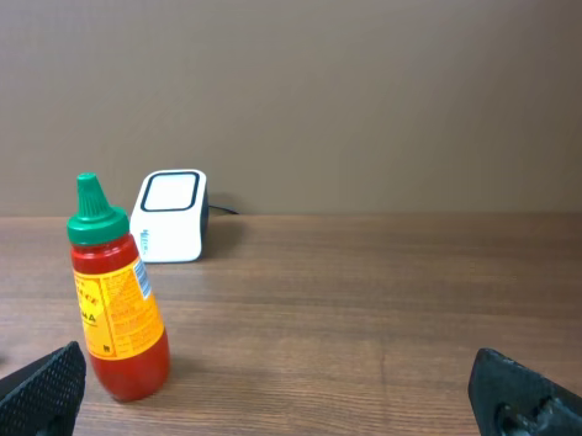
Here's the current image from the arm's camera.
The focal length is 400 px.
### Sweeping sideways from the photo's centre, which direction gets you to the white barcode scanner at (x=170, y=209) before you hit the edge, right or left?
Left

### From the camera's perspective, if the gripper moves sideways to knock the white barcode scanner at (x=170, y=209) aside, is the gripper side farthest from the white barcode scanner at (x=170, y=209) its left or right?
Right

